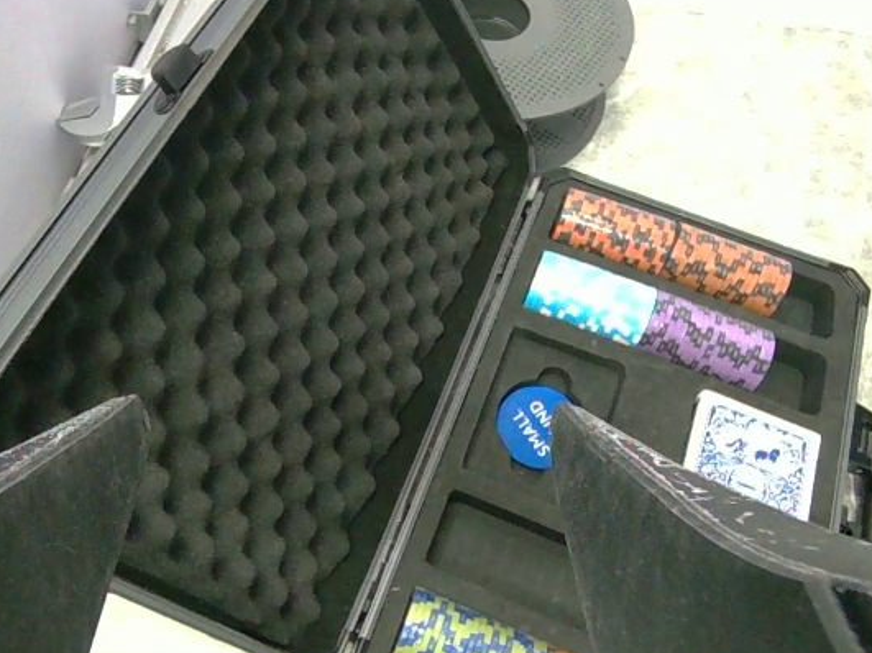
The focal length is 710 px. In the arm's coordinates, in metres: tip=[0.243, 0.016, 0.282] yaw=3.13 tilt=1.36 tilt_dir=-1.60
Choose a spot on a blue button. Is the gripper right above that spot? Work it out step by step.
Blue button: at (527, 407)
Spot straight below the gripper: (337, 577)
Gap right in the image ≈ 0.106 m
Gap up in the image ≈ 0.096 m
Image right, in the arm's axes = (cos(yaw), sin(yaw)) = (cos(3.13), sin(3.13)) = (-1.000, 0.012)
Image up, in the arm's axes = (-sin(yaw), cos(yaw)) = (-0.012, -1.000)
Move = gap right × image right + gap up × image up = 0.106 × (-1.000, 0.012) + 0.096 × (-0.012, -1.000) = (-0.107, -0.095) m
New position = tip + move = (0.243, 0.016) + (-0.107, -0.095) = (0.136, -0.079) m
Length of the move = √((-0.107)² + (-0.095)²) = 0.143 m
Lined up (within 0.02 m)? 0.143 ≥ 0.02, so no
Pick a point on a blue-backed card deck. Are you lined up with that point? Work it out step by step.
Blue-backed card deck: at (751, 452)
Spot straight below the gripper: (337, 577)
Gap right in the image ≈ 0.215 m
Gap up in the image ≈ 0.063 m
Image right, in the arm's axes = (cos(yaw), sin(yaw)) = (cos(3.13), sin(3.13)) = (-1.000, 0.012)
Image up, in the arm's axes = (-sin(yaw), cos(yaw)) = (-0.012, -1.000)
Move = gap right × image right + gap up × image up = 0.215 × (-1.000, 0.012) + 0.063 × (-0.012, -1.000) = (-0.216, -0.060) m
New position = tip + move = (0.243, 0.016) + (-0.216, -0.060) = (0.027, -0.044) m
Length of the move = √((-0.216)² + (-0.060)²) = 0.224 m
Lined up (within 0.02 m)? 0.224 ≥ 0.02, so no
